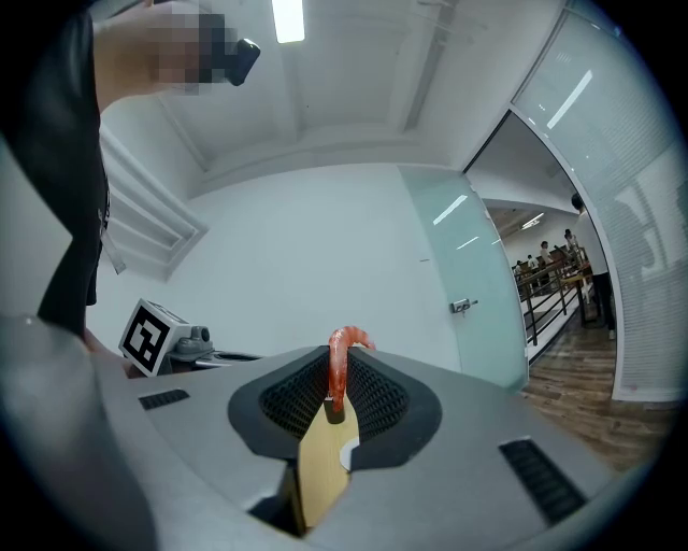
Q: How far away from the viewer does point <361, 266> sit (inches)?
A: Roughly 45.8 inches.
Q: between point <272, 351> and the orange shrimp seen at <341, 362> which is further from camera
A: My answer is point <272, 351>.
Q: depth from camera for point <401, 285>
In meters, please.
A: Looks like 1.131 meters.
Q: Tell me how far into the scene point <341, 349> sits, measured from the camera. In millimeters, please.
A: It's 110 millimeters away.
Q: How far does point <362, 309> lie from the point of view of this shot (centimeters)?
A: 108.1 centimeters or so.
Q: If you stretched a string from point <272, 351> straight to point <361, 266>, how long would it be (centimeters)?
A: Straight line: 85.9 centimeters.
